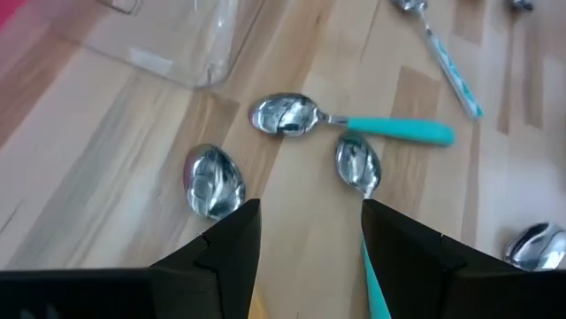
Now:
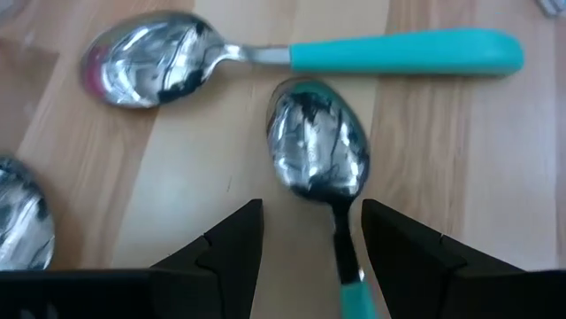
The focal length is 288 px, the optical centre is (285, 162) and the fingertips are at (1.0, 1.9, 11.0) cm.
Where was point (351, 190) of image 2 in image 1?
[372, 187]
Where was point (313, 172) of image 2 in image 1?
[356, 176]
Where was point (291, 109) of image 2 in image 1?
[344, 146]
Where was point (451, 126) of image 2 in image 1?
[417, 167]
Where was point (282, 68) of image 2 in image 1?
[343, 127]
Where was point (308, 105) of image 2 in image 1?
[352, 145]
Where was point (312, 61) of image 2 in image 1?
[357, 126]
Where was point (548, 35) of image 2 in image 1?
[469, 129]
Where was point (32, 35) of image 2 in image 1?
[229, 94]
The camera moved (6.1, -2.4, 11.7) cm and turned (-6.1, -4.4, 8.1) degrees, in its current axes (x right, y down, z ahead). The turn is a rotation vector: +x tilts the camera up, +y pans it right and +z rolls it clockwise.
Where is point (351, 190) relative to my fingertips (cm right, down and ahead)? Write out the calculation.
Match in image 1: (372, 187)
Lens distortion: small
Corrected for the turn = (372, 187) rotated by (6.1, 4.4, -8.1) degrees = (397, 142)
Disparity in y = 142 - 190 = -48 px
Pixels from centre = 142 - 162 = -20 px
Depth = (focal length × move down - pixels from centre × move ahead) / disparity = (288 × (-2.4) - (-20) × 11.7) / (-48) = (-691.2 - (-234)) / (-48) = -457.2 / (-48) = 9.5 cm
Right of the camera = (x - centre x) × depth / focal length = (351 - 285) × 9.5 / 288 = 2.2 cm
Down from the camera = (y - centre y) × depth / focal length = (190 - 162) × 9.5 / 288 = 0.9 cm
Offset = (right, down, depth) - fingertips = (2.2, 0.9, 9.5) - (1.0, 1.9, 11.0) = (1.2, -1.0, -1.5) cm
Would closing now pinch that exact spot? maybe
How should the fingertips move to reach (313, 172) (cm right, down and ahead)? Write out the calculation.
Match in image 1: (356, 176)
Lens distortion: small
Corrected for the turn = (356, 176) rotated by (6.1, 4.4, -8.1) degrees = (379, 133)
Disparity in x = 379 - 313 = 66 px
Pixels from centre = 379 - 285 = 94 px
Depth = (focal length × move right - pixels from centre × move ahead) / disparity = (288 × 6.1 - 94 × 11.7) / 66 = (1756.8 - 1099.8) / 66 = 657 / 66 = 10.0 cm
Right of the camera = (x - centre x) × depth / focal length = (313 - 285) × 10.0 / 288 = 1.0 cm
Down from the camera = (y - centre y) × depth / focal length = (172 - 162) × 10.0 / 288 = 0.3 cm
Offset = (right, down, depth) - fingertips = (1.0, 0.3, 10.0) - (1.0, 1.9, 11.0) = (0.0, -1.6, -1.0) cm
Would closing now pinch that exact spot? maybe
